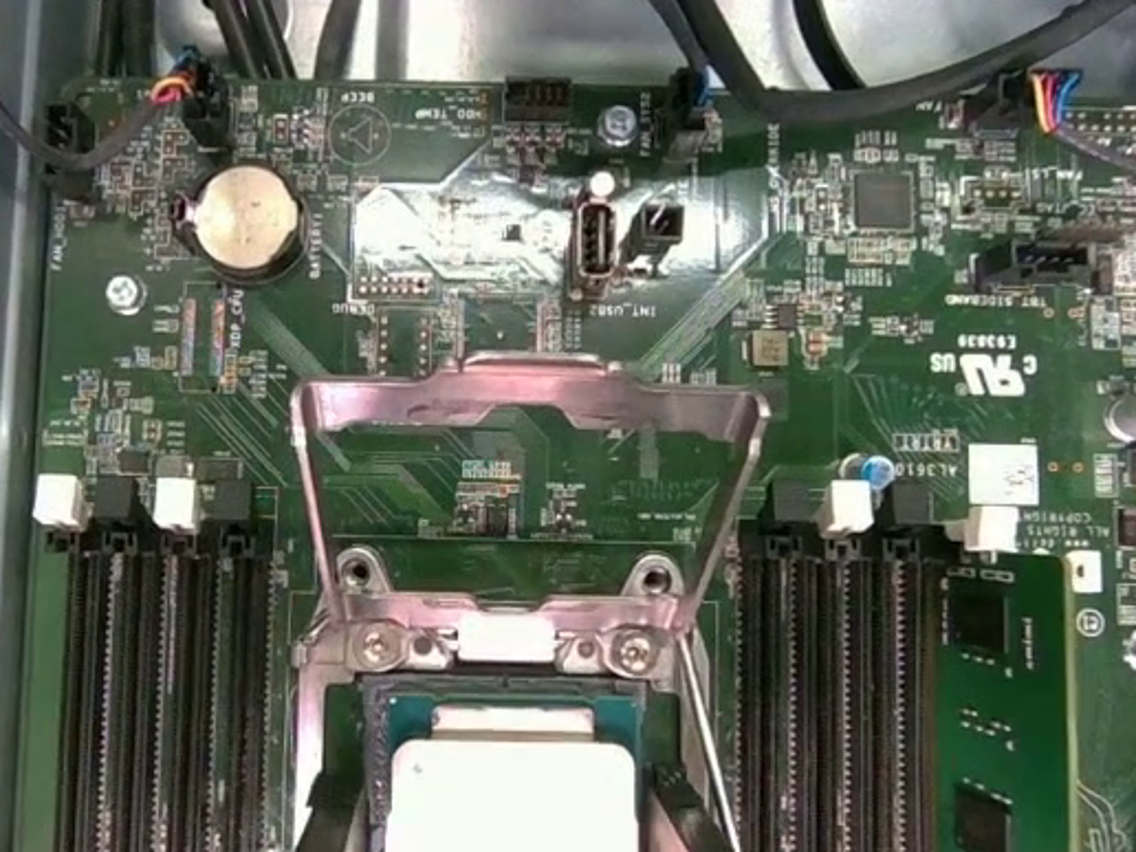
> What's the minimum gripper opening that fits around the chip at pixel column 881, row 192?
approx. 1.2 cm
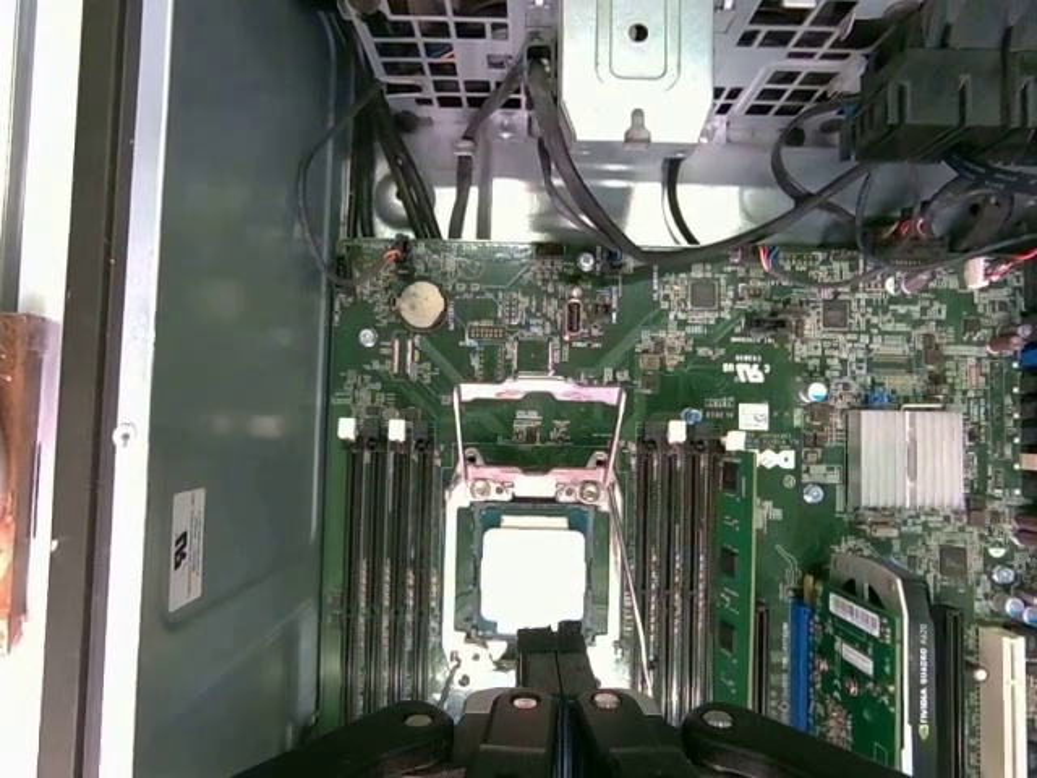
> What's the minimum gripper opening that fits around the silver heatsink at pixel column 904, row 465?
approx. 4.8 cm
